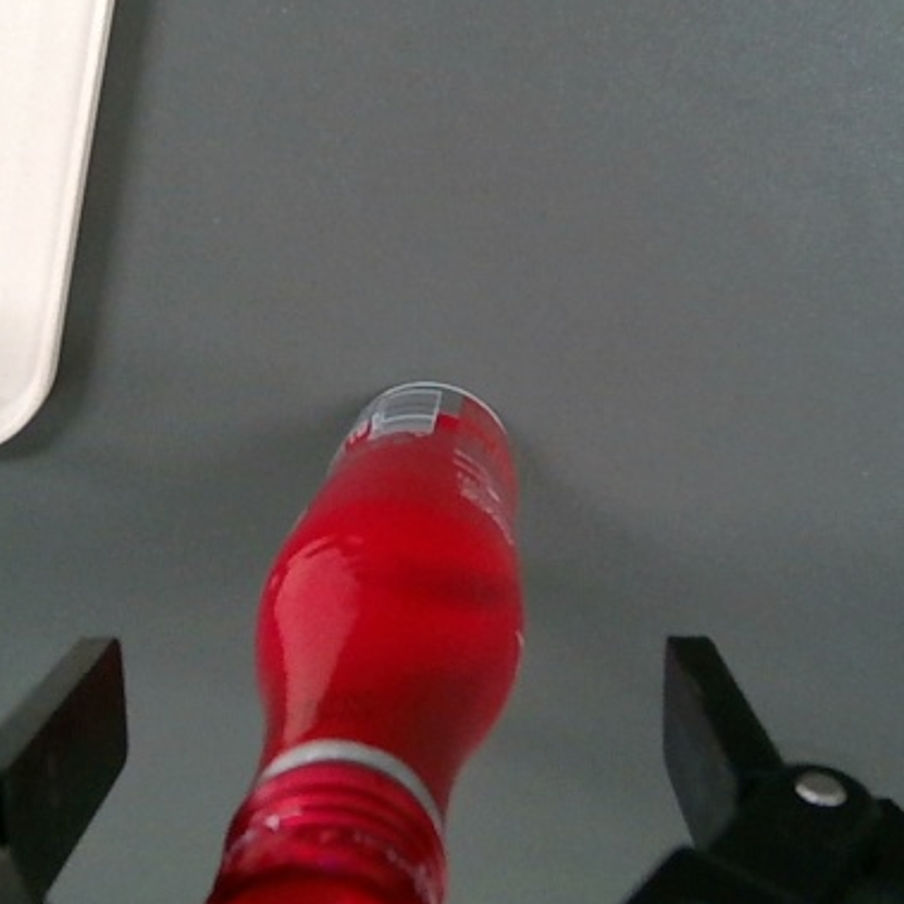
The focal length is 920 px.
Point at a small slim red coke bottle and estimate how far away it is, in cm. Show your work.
Position in the image: (392, 599)
Edges: (257, 635), (511, 681)
Apparent size = sqrt((511 - 257)^2 + (681 - 635)^2) = 258 px
Real size: about 4.4 cm
Depth = focal length * real size / apparent size = 920 * 4.4 / 258 = 15.7 cm
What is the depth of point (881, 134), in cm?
26.6
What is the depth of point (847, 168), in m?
0.267
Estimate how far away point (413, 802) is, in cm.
11.9
